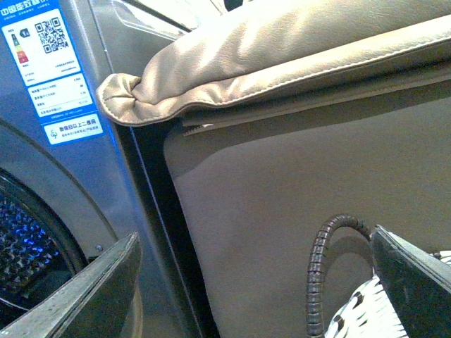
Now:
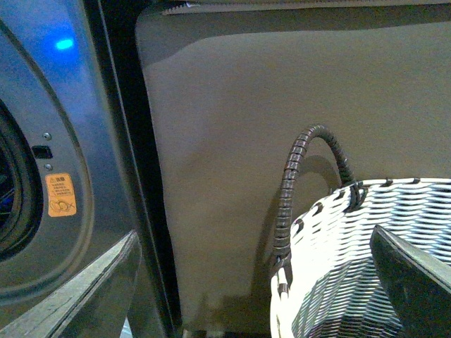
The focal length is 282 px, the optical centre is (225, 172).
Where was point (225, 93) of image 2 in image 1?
[248, 191]
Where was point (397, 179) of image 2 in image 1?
[447, 252]
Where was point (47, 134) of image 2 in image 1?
[99, 247]
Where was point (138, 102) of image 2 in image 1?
[173, 206]
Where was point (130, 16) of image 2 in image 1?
[159, 138]
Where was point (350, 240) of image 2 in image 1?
hidden
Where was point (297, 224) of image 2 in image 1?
[336, 322]
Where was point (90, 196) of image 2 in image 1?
[137, 297]
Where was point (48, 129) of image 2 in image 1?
[99, 242]
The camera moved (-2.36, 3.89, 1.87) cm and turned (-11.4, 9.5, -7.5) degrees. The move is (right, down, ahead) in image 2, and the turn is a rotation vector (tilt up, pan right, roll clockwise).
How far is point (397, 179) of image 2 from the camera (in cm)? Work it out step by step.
Match in image 1: (447, 252)
Lens distortion: small
Without the rotation = (447, 252) rotated by (11.4, -9.5, 7.5) degrees = (366, 210)
Shift in x = 366 - 397 = -31 px
Pixels from centre = 366 - 225 = 141 px
Depth = (focal length * move right - pixels from centre * move ahead) / shift = (282 * (-2.36) - 141 * 1.87) / (-31) = (-665.52 - 263.67) / (-31) = -929.19 / (-31) = 30.0 cm
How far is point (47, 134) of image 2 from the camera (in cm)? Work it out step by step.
Match in image 1: (99, 247)
Lens distortion: small
Without the rotation = (99, 247) rotated by (11.4, -9.5, 7.5) degrees = (37, 172)
Shift in y = 172 - 134 = 38 px
Pixels from centre = 172 - 172 = 0 px
Depth = (focal length * move down - pixels from centre * move ahead) / shift = (282 * 3.89 - 0 * 1.87) / 38 = (1096.98 - 0) / 38 = 1096.98 / 38 = 28.9 cm
